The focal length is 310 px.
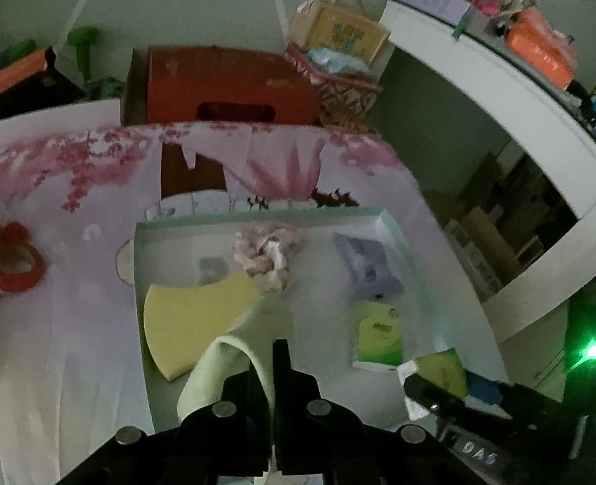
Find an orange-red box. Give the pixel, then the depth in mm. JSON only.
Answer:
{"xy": [226, 89], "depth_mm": 480}

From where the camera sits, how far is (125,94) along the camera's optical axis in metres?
0.392

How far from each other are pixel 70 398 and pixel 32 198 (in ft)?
0.800

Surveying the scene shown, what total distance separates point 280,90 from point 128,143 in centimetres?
30.0

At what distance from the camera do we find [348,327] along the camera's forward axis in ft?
0.934

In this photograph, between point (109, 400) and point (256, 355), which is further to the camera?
point (109, 400)

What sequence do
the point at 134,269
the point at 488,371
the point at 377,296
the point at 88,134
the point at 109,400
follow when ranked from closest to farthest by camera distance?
the point at 109,400 < the point at 134,269 < the point at 377,296 < the point at 488,371 < the point at 88,134

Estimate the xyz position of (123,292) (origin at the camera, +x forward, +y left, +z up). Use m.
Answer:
(0.237, 0.155, -0.042)

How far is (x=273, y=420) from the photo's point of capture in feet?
0.255

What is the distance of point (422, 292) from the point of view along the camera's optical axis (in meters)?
0.324

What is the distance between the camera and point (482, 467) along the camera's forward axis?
0.108m

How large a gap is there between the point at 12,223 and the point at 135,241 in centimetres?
15.4

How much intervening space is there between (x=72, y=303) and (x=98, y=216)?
4.15 inches

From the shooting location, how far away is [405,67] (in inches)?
34.57

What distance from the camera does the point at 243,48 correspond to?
0.646m

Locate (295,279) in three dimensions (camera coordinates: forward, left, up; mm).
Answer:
(299, 3, -37)

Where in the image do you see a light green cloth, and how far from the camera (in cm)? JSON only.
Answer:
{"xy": [216, 366], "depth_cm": 12.0}

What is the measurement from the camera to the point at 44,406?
149mm
